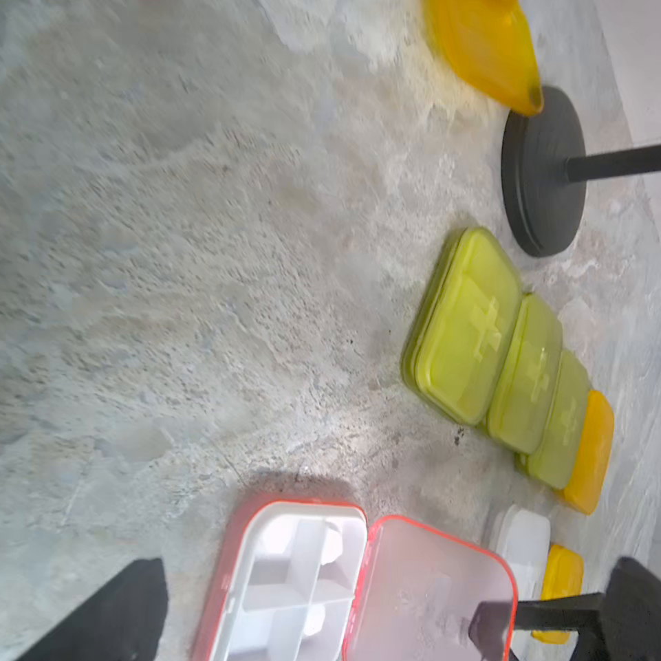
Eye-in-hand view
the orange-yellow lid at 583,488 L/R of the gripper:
right
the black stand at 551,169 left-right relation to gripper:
right
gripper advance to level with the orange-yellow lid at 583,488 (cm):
22.2
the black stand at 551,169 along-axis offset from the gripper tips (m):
0.260
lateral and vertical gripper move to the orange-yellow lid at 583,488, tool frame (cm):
16.9 right, then 21.1 down
